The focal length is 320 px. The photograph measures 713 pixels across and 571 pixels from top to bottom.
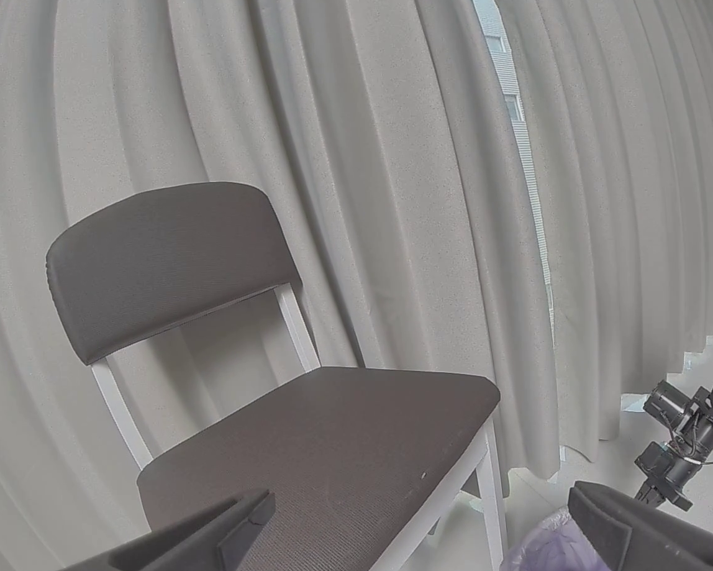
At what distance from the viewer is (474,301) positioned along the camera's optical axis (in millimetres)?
544

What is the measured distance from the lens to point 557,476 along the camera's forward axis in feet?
2.012

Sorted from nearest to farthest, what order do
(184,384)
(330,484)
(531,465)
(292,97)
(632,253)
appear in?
1. (330,484)
2. (292,97)
3. (184,384)
4. (531,465)
5. (632,253)

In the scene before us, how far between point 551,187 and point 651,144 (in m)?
0.428

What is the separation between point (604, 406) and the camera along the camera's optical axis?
62.3 cm

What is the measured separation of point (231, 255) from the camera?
527 mm

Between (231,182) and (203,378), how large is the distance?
0.354 meters

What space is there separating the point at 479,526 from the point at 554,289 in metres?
0.562

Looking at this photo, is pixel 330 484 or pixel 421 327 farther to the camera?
pixel 421 327

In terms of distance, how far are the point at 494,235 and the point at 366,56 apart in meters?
0.421

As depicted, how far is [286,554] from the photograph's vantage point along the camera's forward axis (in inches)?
7.13

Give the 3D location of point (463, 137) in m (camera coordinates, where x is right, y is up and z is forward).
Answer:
(0.187, 0.279, 0.556)

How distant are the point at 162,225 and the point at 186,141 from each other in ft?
0.746

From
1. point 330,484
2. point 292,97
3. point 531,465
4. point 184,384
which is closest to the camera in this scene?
point 330,484

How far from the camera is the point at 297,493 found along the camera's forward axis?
244 millimetres

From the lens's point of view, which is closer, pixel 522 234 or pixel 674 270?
pixel 522 234

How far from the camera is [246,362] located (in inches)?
24.90

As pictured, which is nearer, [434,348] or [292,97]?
[292,97]

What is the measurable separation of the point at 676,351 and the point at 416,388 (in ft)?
3.390

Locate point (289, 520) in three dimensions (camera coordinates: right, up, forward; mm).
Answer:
(-59, -180, 213)

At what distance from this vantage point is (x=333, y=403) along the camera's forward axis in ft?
1.359

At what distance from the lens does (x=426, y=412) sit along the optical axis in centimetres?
32.1

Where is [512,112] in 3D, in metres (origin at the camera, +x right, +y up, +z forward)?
(0.315, 0.379, 0.601)
